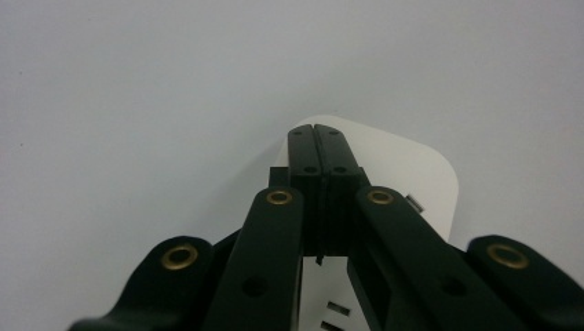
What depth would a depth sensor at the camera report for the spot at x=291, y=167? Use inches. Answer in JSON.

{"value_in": 3.5}

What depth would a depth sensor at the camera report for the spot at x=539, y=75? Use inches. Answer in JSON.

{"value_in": 6.2}

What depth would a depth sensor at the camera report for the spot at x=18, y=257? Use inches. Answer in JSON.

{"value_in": 5.6}

